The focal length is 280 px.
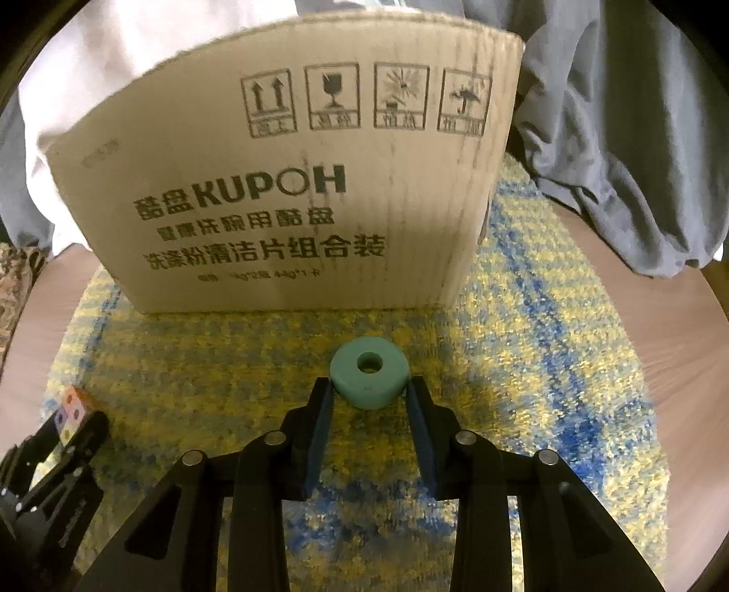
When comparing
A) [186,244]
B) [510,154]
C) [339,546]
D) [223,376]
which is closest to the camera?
[339,546]

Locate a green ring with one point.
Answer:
(368, 370)

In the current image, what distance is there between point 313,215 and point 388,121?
49 mm

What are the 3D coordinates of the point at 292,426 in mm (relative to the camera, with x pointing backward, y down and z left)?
(-81, 35, 24)

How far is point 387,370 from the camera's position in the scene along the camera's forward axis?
0.115 meters

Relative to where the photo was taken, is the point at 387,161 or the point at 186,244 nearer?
the point at 387,161

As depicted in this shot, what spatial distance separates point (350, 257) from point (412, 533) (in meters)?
0.131

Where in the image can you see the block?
(72, 410)

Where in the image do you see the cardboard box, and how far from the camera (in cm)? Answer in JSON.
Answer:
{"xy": [291, 196], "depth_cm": 10.0}

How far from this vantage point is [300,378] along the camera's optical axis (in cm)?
14.3

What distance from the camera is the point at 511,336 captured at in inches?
6.13

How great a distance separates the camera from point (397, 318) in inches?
6.51

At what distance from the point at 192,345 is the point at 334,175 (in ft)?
0.450

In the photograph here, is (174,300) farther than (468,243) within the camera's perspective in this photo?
Yes

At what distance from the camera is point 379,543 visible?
94 mm

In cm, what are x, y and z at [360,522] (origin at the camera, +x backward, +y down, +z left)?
(-10.0, 9.3, 0.4)

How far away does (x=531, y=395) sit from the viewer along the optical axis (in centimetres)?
13.2

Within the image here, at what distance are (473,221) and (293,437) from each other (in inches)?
4.21

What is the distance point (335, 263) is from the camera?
0.132 meters

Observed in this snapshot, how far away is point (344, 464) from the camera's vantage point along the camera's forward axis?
117mm
